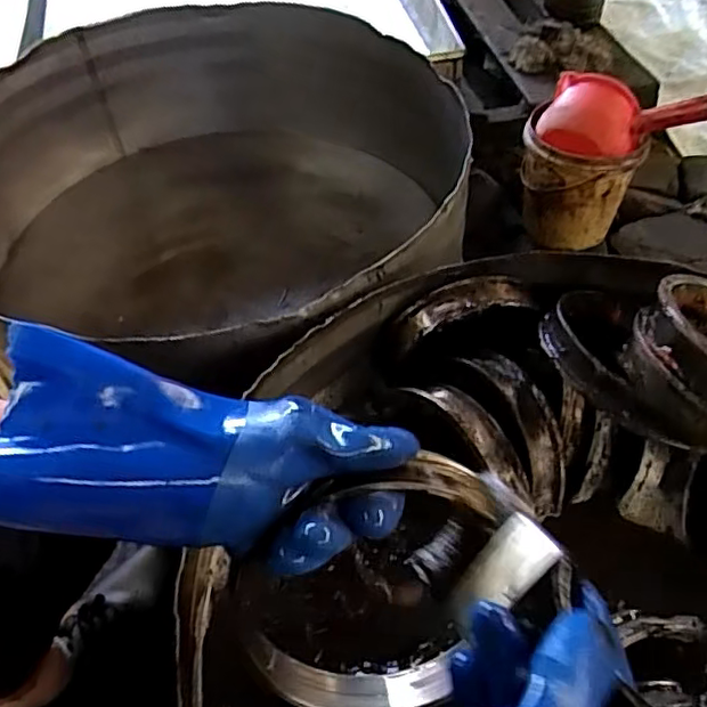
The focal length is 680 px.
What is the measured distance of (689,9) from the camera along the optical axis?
1.591 m

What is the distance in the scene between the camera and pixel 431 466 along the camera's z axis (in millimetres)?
396

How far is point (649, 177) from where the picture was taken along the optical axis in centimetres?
118.8

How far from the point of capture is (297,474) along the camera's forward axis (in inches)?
13.98

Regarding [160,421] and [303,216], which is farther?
[303,216]

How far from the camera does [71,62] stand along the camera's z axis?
0.911m

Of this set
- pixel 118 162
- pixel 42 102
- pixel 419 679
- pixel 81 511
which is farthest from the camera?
pixel 118 162

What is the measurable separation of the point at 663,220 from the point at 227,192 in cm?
70.1

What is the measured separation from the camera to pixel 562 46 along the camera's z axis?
1.238m

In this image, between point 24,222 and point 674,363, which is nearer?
point 674,363

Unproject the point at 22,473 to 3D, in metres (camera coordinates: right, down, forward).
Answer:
(-0.154, 0.056, 0.325)

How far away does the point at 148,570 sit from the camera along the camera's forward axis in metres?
0.774

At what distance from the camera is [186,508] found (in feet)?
1.154

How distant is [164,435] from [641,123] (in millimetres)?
855

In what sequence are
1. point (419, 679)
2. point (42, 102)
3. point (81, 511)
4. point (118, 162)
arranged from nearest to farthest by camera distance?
point (81, 511), point (419, 679), point (42, 102), point (118, 162)

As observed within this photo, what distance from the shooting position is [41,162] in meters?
0.918

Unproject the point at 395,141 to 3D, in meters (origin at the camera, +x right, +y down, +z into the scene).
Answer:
(0.060, -0.300, 0.980)

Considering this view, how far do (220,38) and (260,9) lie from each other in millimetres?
69

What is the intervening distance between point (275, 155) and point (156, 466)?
0.778m

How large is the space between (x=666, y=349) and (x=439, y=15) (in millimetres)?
939

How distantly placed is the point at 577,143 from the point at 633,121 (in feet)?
0.275

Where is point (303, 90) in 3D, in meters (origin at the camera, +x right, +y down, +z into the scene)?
(-0.070, -0.377, 0.999)

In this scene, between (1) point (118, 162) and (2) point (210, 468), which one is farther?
(1) point (118, 162)
